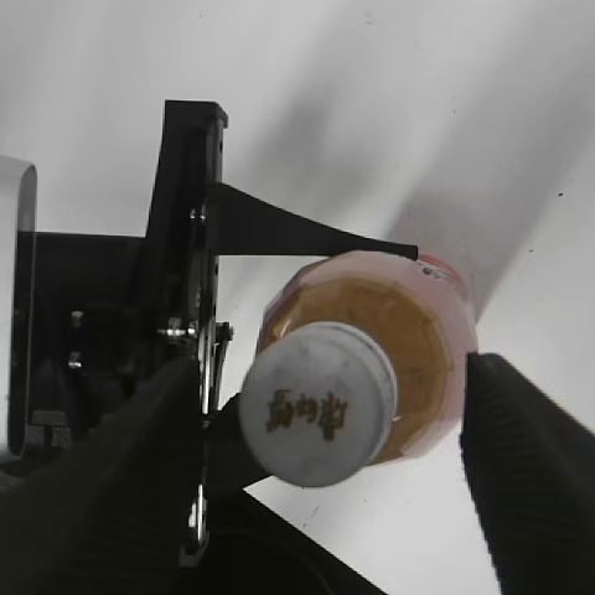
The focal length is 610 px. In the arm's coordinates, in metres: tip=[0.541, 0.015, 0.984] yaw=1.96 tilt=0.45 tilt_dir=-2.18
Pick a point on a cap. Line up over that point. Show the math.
Cap: pixel (319, 420)
Spot straight below the gripper: (334, 402)
Error right in the picture ≈ -0.002 m
Error up in the picture ≈ -0.002 m
Picture right, in the arm's axes = (cos(yaw), sin(yaw)) = (cos(1.96), sin(1.96)) = (-0.379, 0.925)
Picture up, in the arm's axes = (-sin(yaw), cos(yaw)) = (-0.925, -0.379)
Move = error right · picture right + error up · picture up = -0.002 · (-0.379, 0.925) + (-0.002) · (-0.925, -0.379) = (0.003, -0.001) m
Target = tip + move = (0.541, 0.015) + (0.003, -0.001) = (0.544, 0.014) m
Length of the move = √(0.003² + (-0.001)²) = 0.003 m
Lined up to begin with (within 0.02 m)? 0.003 < 0.02, so yes
